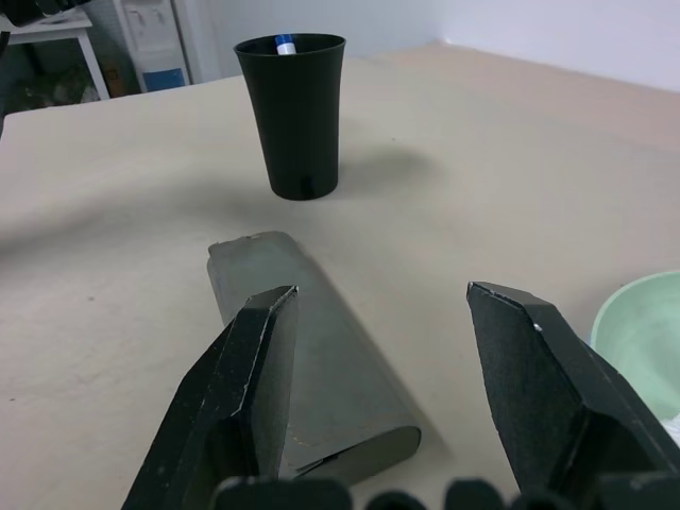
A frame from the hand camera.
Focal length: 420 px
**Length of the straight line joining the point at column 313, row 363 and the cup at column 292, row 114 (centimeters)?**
18.2 centimeters.

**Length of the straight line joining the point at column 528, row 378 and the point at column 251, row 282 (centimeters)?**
16.0 centimeters.

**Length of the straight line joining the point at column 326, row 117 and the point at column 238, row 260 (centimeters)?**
13.1 centimeters.

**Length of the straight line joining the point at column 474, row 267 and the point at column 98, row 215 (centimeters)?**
28.4 centimeters.

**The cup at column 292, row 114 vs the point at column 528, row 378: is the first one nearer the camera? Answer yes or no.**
No.

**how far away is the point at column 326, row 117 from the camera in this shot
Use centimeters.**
29.7 centimeters.

